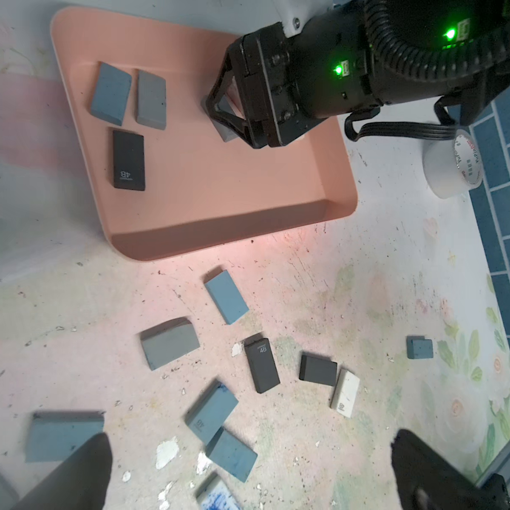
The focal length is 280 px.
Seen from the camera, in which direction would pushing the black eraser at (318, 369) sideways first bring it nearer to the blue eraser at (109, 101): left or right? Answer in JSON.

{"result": "left"}

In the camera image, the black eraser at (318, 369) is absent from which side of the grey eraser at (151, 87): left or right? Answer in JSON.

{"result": "left"}

